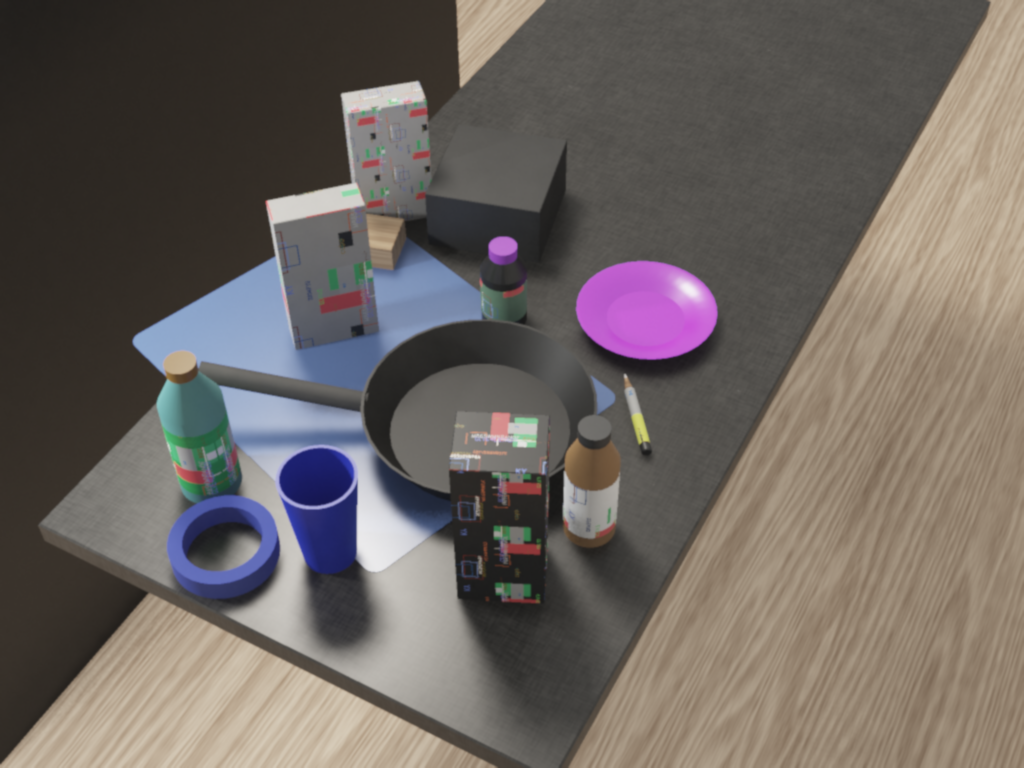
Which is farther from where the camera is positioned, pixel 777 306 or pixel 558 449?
pixel 777 306

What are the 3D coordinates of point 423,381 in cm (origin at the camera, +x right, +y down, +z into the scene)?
(-9.5, -0.3, 145.7)

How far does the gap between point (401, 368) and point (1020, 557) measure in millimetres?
1304

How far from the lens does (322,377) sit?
4.817 ft

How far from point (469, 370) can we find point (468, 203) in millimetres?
208

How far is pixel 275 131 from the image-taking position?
208.9 centimetres

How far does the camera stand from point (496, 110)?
1.795m

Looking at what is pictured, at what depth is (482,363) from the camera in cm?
147.4

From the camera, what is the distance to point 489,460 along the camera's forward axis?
1141 mm

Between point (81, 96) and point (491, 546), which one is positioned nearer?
point (491, 546)

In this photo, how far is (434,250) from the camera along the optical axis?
1608 mm

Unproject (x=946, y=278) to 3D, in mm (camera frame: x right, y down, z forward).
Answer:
(869, -211, 2730)

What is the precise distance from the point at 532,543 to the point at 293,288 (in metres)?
0.414

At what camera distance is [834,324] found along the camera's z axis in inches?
104.08

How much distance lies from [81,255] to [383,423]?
61.2 centimetres

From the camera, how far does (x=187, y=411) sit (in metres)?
1.261

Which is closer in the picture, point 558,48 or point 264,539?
point 264,539
